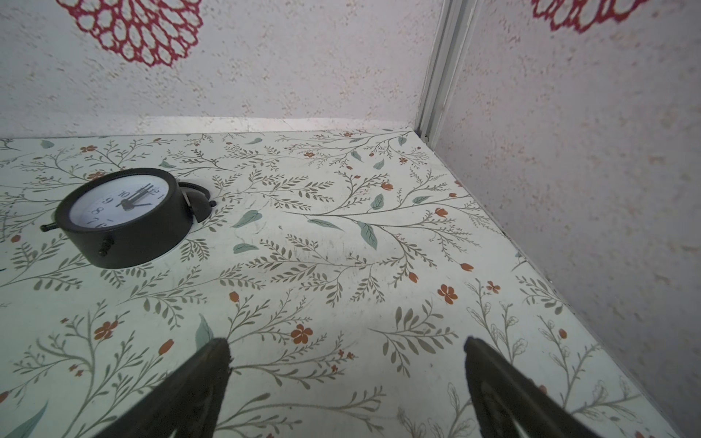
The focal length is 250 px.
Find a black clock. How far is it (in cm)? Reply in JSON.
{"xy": [113, 233], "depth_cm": 18.9}
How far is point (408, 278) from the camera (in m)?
0.23
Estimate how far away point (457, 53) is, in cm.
40.1
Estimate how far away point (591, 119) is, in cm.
24.0
